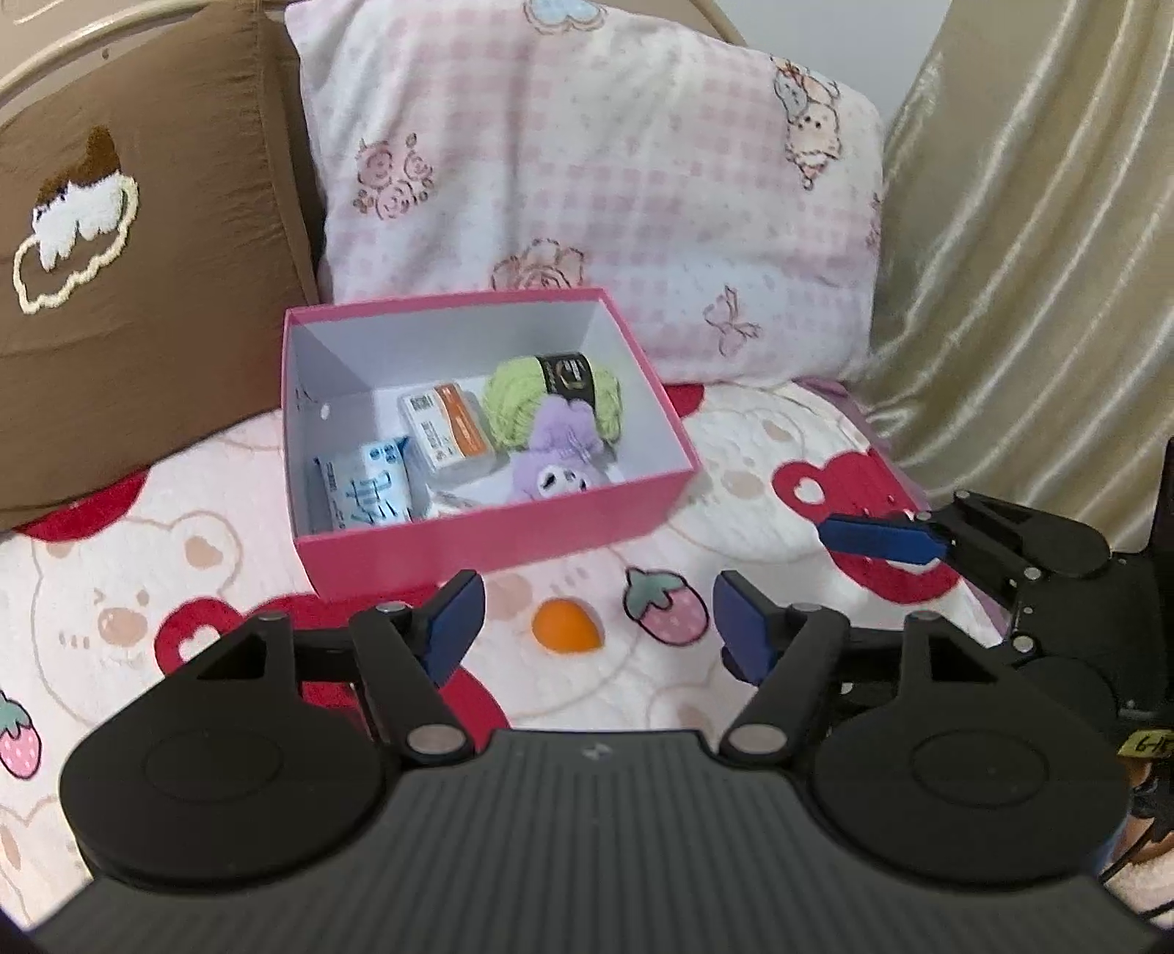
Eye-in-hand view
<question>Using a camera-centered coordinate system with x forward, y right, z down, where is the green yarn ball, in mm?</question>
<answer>(444, -29, -46)</answer>
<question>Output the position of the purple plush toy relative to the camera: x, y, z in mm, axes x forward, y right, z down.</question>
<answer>(430, -25, 7)</answer>
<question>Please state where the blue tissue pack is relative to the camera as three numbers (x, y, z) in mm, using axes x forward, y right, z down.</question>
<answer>(403, -177, 27)</answer>
